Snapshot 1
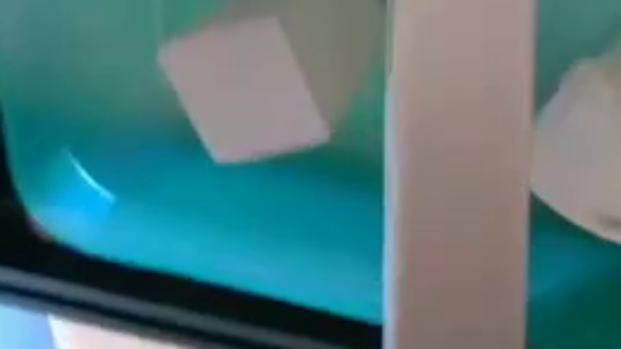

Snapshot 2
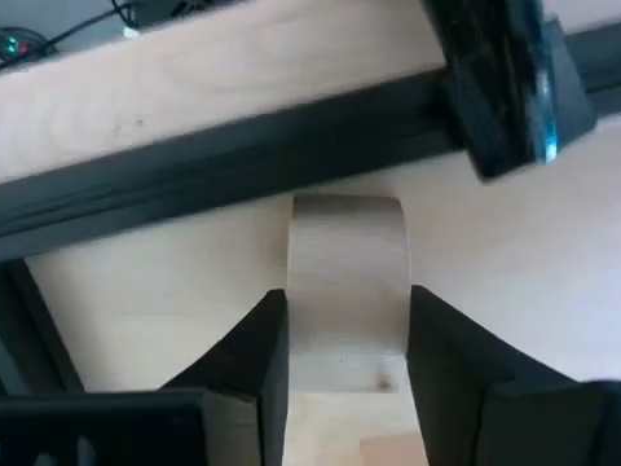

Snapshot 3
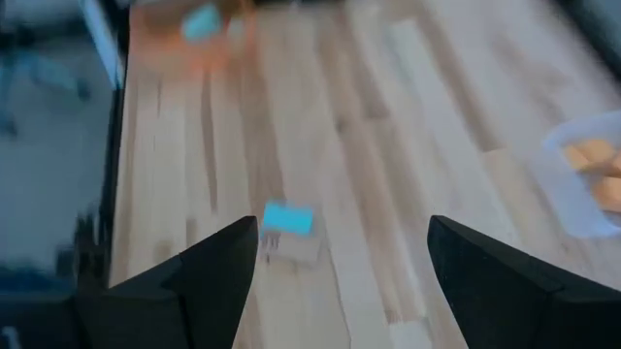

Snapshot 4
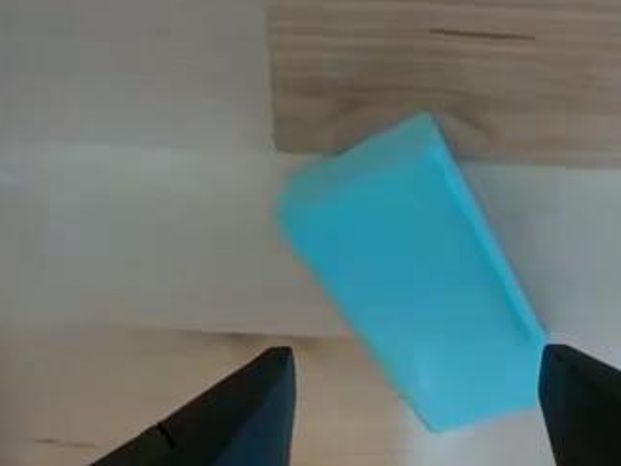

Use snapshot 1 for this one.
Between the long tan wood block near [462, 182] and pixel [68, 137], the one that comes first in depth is the long tan wood block near [462, 182].
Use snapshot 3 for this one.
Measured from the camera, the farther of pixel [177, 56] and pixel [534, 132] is pixel [177, 56].
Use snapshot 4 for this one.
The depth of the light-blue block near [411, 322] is 11.6 cm.
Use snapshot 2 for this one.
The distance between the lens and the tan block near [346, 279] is 9.8 cm.
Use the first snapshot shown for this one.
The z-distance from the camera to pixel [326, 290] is 20.7 cm.
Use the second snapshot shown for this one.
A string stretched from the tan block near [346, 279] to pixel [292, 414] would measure 6.9 cm.
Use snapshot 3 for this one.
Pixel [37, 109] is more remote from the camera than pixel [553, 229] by 137.9 cm.
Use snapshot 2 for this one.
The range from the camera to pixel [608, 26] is 8.6 cm.
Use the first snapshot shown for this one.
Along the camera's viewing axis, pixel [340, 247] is 20.8 cm out.
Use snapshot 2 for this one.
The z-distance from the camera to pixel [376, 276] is 9.7 cm.
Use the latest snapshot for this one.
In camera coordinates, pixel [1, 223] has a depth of 13.6 cm.
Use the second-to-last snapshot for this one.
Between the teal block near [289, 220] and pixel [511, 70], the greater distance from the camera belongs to pixel [511, 70].
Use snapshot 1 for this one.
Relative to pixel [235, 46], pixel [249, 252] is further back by 5.1 cm.
